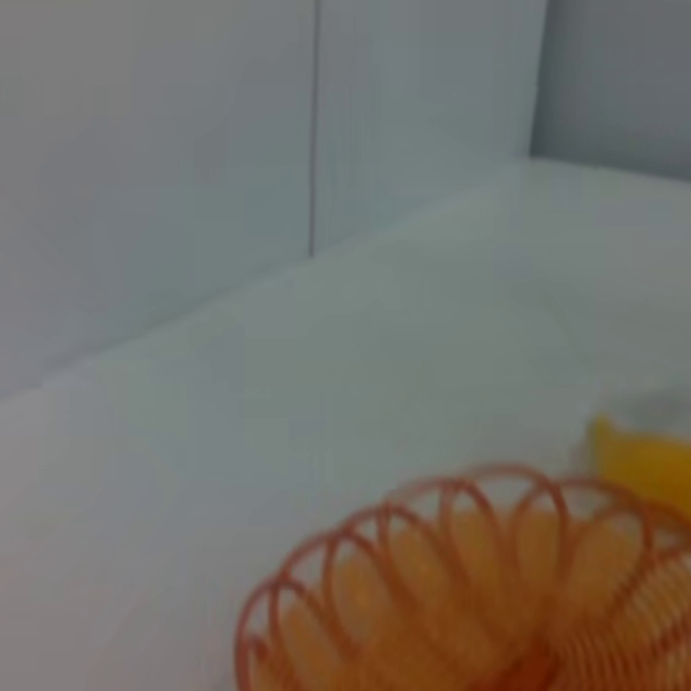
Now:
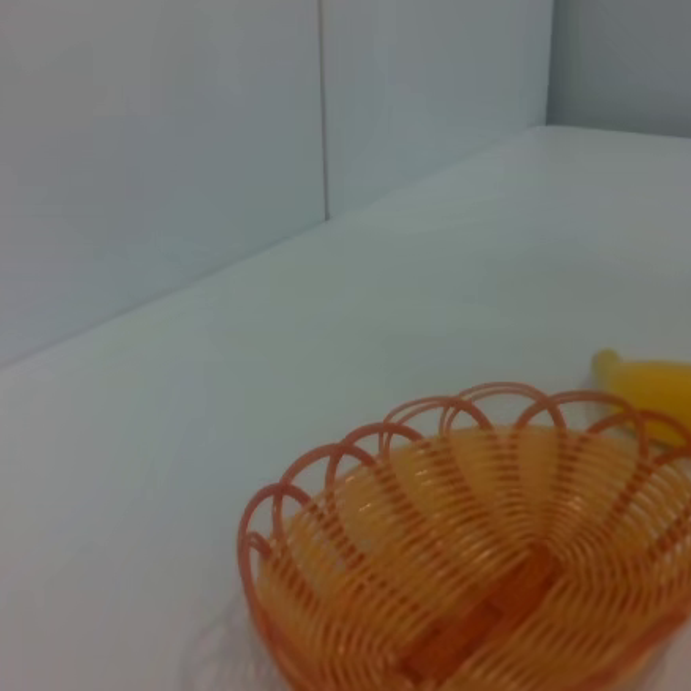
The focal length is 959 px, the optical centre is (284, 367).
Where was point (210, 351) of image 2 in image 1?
[194, 397]
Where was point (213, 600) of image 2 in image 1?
[200, 688]
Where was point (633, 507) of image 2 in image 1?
[635, 601]
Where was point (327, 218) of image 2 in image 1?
[313, 252]
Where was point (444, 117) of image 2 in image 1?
[432, 151]
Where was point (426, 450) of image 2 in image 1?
[425, 533]
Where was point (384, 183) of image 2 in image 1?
[370, 217]
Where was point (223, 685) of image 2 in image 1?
out of view
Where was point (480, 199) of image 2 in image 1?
[467, 238]
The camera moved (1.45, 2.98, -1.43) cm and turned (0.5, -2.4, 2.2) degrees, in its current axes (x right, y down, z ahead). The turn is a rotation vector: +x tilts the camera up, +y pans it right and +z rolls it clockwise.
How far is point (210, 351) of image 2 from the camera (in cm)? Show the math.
Same point in image 1: (194, 397)
Lens distortion: small
With the camera's turn undone = (194, 397) rotated by (-0.5, 2.4, -2.2) degrees = (236, 408)
Parallax in y = 408 - 351 = 57 px
Pixels from centre = 408 - 367 = 41 px
Depth = (focal length × move down - pixels from centre × move ahead) / parallax = (959 × 2.98 - 41 × (-1.43)) / 57 = (2857.82 - (-58.63)) / 57 = 2916.45 / 57 = 51.2 cm
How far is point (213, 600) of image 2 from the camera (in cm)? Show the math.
Same point in image 1: (200, 688)
Lens distortion: small
With the camera's turn undone = (200, 688) rotated by (-0.5, 2.4, -2.2) degrees = (253, 699)
Parallax in y = 699 - 600 = 99 px
Pixels from centre = 699 - 367 = 332 px
Depth = (focal length × move down - pixels from centre × move ahead) / parallax = (959 × 2.98 - 332 × (-1.43)) / 99 = (2857.82 - (-474.76)) / 99 = 3332.58 / 99 = 33.7 cm
